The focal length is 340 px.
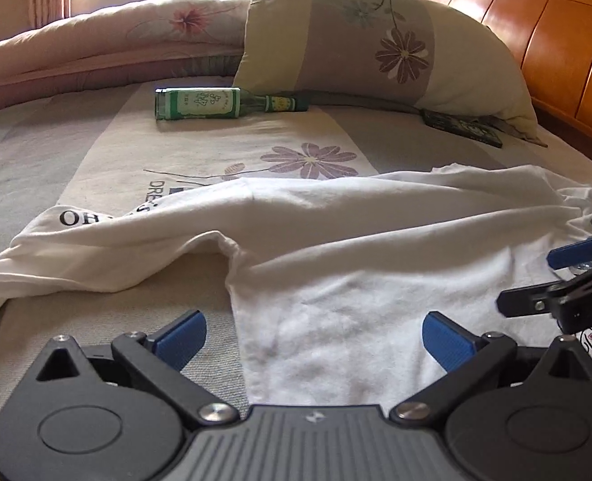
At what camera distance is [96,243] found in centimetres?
20.1

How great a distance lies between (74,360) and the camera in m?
0.075

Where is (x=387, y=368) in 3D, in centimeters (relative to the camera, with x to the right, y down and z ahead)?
(4.9, 7.0, 16.9)

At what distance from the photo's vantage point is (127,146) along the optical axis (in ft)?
1.223

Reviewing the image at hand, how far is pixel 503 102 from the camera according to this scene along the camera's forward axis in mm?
562

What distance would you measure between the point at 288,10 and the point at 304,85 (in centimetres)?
14.8

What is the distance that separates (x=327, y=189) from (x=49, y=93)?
2.565 feet

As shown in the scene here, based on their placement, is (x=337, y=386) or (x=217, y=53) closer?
(x=337, y=386)

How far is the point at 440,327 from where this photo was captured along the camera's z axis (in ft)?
0.390

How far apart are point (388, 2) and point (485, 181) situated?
443 mm

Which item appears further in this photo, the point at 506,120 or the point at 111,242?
the point at 506,120

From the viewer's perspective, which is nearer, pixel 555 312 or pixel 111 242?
pixel 555 312

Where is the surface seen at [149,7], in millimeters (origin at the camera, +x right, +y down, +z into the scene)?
(-332, -509, 555)

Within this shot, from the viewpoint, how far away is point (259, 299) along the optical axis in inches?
7.90

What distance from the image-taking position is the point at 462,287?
22.0cm

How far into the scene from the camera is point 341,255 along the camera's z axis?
0.232 m

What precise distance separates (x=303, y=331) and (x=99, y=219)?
7.00 inches
